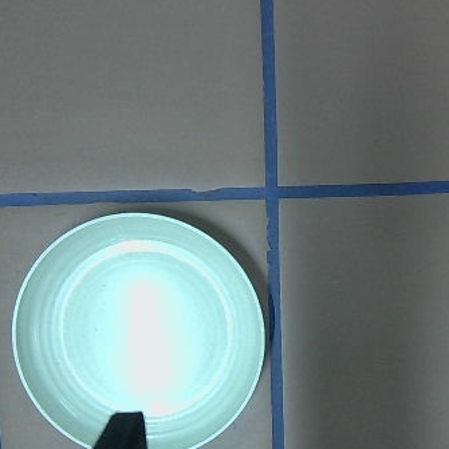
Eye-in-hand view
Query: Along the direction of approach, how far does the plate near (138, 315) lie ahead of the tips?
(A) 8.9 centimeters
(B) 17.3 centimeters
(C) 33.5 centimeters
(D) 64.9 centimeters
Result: (C) 33.5 centimeters
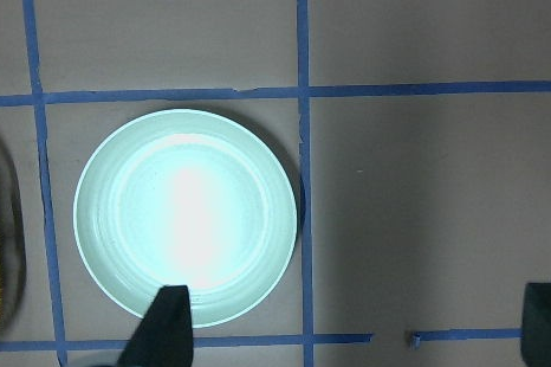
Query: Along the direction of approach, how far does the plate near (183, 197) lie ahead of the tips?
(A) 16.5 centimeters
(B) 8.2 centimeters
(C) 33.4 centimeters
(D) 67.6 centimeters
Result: (C) 33.4 centimeters
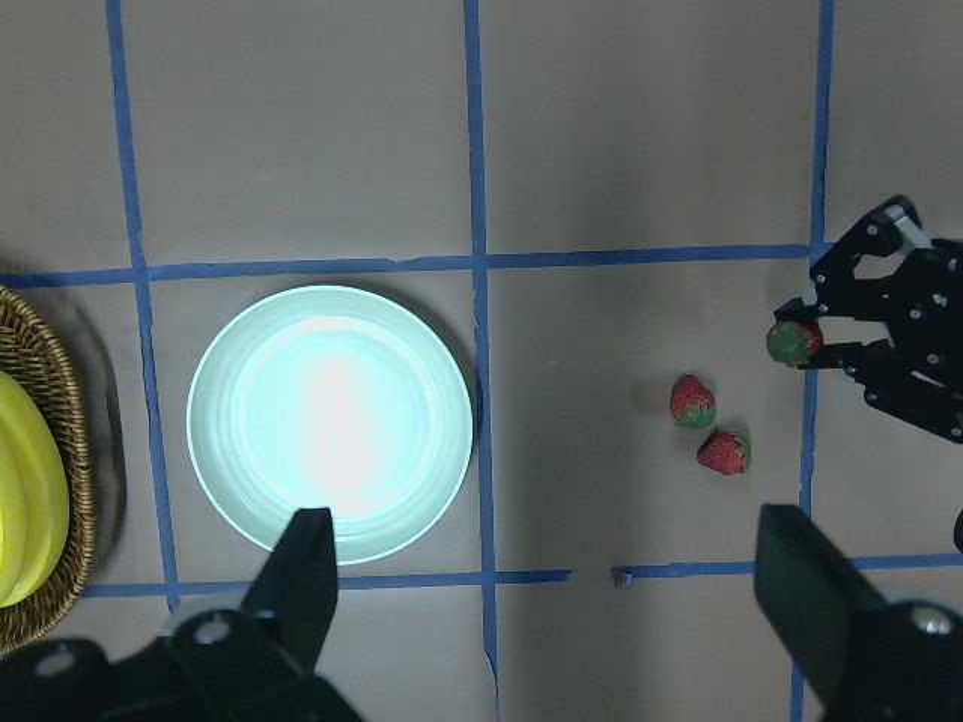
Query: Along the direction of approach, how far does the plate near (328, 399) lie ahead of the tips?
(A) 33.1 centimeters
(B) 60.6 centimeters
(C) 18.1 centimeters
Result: (A) 33.1 centimeters
